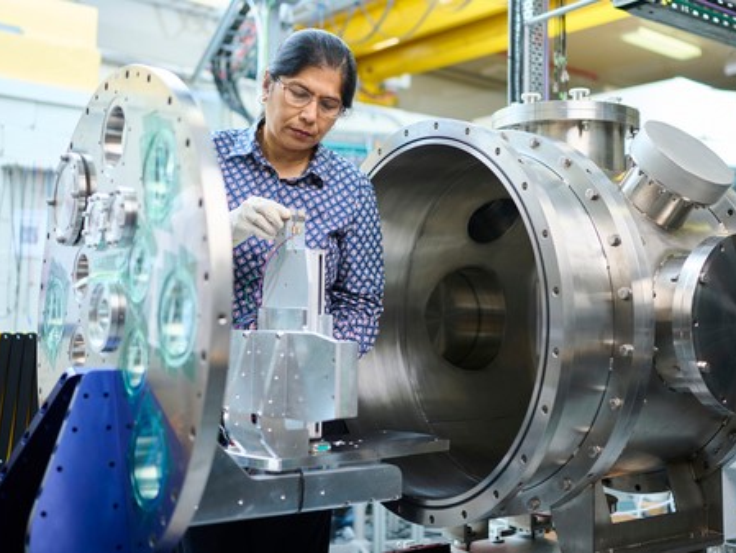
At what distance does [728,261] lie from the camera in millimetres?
1248

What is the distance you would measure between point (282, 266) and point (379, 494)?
0.93 ft

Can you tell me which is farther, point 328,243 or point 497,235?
point 497,235

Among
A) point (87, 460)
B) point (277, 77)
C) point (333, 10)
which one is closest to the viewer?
point (87, 460)

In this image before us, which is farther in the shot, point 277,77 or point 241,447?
point 277,77

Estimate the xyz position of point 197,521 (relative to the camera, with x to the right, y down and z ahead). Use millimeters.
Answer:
(-164, 236, 850)

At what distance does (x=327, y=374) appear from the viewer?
3.01ft

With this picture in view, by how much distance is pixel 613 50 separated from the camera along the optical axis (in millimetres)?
5989

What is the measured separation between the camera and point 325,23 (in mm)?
4506

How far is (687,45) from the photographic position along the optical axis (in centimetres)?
552

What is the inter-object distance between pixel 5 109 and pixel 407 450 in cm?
310

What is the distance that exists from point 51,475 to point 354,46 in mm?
4011

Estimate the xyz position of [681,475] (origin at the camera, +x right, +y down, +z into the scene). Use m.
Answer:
(0.50, 0.32, 1.37)

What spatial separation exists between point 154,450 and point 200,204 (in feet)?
0.81

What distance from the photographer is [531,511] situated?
1258mm

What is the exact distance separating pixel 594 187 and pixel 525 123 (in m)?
0.27

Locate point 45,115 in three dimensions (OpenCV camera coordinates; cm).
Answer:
(-135, -67, 371)

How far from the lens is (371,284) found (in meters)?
1.34

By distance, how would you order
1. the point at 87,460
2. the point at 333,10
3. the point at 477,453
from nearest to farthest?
the point at 87,460 < the point at 477,453 < the point at 333,10

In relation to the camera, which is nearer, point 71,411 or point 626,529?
point 71,411

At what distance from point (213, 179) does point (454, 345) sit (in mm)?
1246

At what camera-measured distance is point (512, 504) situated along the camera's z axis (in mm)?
1252

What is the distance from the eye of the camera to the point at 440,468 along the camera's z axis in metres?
1.58
